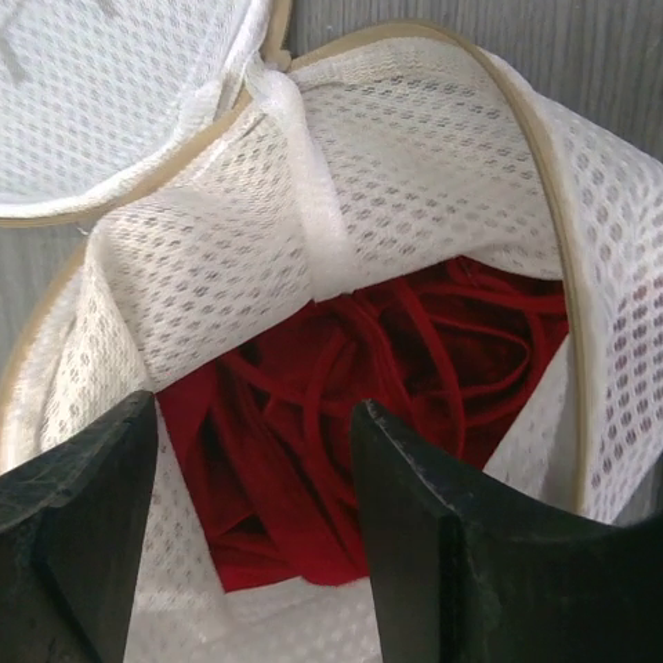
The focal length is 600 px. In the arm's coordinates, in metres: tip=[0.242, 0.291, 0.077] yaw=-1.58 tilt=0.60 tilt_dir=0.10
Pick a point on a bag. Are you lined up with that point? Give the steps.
Bag: at (386, 162)
Spot straight below the gripper: (259, 375)
Offset right in the picture ≈ 0.031 m
Offset up in the picture ≈ 0.060 m
Picture right, in the arm's axes = (cos(yaw), sin(yaw)) = (cos(-1.58), sin(-1.58)) = (-0.009, -1.000)
Picture up, in the arm's axes = (-sin(yaw), cos(yaw)) = (1.000, -0.009)
Move = offset right × picture right + offset up × picture up = 0.031 × (-0.009, -1.000) + 0.060 × (1.000, -0.009) = (0.060, -0.032) m
Target = tip + move = (0.242, 0.291) + (0.060, -0.032) = (0.302, 0.259) m
Length of the move = √(0.060² + (-0.032)²) = 0.068 m
Lined up (within 0.02 m)? 0.068 ≥ 0.02, so no
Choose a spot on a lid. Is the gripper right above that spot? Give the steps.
Lid: at (13, 104)
Spot straight below the gripper: (259, 375)
Offset right in the picture ≈ -0.082 m
Offset up in the picture ≈ 0.078 m
Picture right, in the arm's axes = (cos(yaw), sin(yaw)) = (cos(-1.58), sin(-1.58)) = (-0.009, -1.000)
Picture up, in the arm's axes = (-sin(yaw), cos(yaw)) = (1.000, -0.009)
Move = offset right × picture right + offset up × picture up = -0.082 × (-0.009, -1.000) + 0.078 × (1.000, -0.009) = (0.079, 0.081) m
Target = tip + move = (0.242, 0.291) + (0.079, 0.081) = (0.321, 0.372) m
Length of the move = √(0.079² + 0.081²) = 0.113 m
Lined up (within 0.02 m)? 0.113 ≥ 0.02, so no
